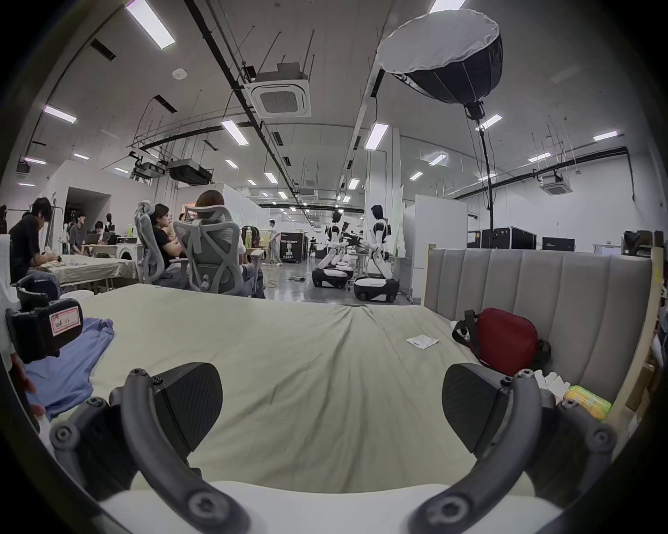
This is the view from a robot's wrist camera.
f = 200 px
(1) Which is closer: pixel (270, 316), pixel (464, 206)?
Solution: Pixel (270, 316).
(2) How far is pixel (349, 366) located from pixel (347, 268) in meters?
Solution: Roughly 3.85 meters.
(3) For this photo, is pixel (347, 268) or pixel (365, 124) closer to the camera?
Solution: Pixel (347, 268).
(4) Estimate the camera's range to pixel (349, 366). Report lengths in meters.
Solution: Roughly 0.47 meters.
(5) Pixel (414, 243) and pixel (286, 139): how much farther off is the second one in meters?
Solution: Roughly 3.08 meters.
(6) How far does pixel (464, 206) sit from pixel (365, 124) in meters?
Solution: Roughly 4.38 meters.
